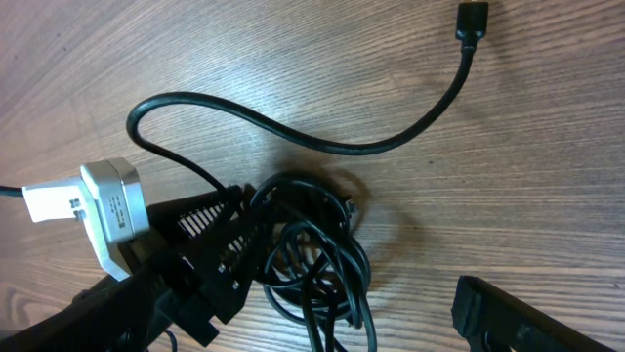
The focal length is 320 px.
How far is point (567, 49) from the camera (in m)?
0.16
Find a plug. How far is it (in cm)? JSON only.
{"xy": [470, 32], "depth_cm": 16.6}
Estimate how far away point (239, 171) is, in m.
0.29
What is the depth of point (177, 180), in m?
0.33
